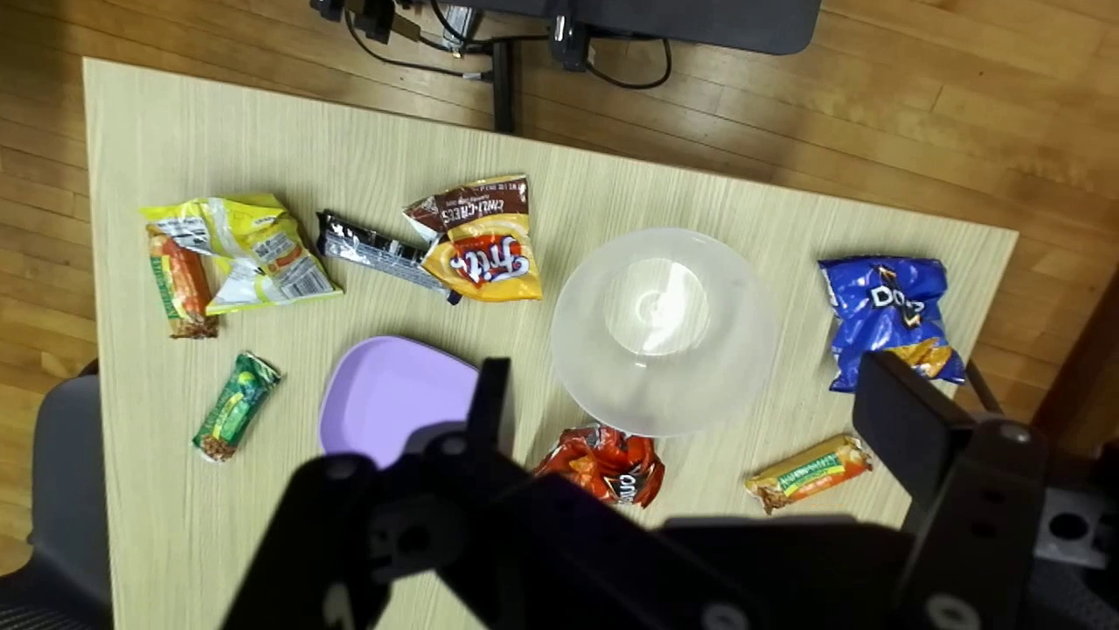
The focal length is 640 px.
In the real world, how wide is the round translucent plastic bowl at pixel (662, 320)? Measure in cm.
The round translucent plastic bowl at pixel (662, 320): about 22.9 cm.
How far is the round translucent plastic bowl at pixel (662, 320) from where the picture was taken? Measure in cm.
The round translucent plastic bowl at pixel (662, 320) sits about 65.6 cm away.
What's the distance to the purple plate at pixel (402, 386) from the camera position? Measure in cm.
69.5 cm, roughly.
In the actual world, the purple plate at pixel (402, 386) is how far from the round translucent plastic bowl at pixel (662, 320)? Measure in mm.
About 287 mm, straight-line.
